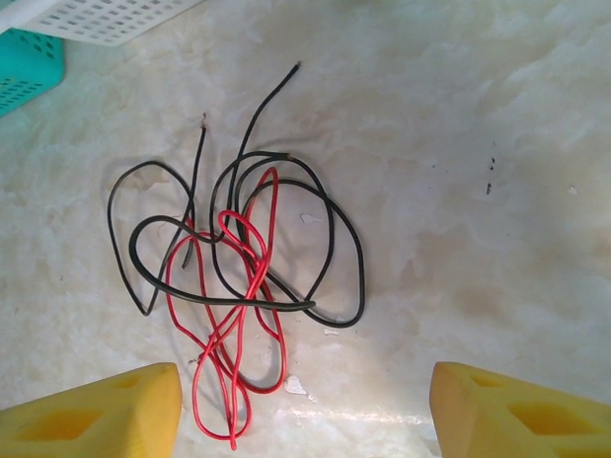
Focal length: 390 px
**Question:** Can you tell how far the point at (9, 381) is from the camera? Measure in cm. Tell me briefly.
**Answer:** Roughly 41.7cm from the viewpoint.

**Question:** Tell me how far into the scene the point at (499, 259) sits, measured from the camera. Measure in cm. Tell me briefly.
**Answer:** 21.5cm from the camera.

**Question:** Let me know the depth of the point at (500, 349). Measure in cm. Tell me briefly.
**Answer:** Close to 21.1cm.

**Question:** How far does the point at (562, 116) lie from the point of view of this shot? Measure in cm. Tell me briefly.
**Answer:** 20.6cm.

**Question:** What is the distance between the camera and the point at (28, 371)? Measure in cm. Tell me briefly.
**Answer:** 40.4cm or so.

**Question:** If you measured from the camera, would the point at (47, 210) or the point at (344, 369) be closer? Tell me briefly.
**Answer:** That would be the point at (344, 369).

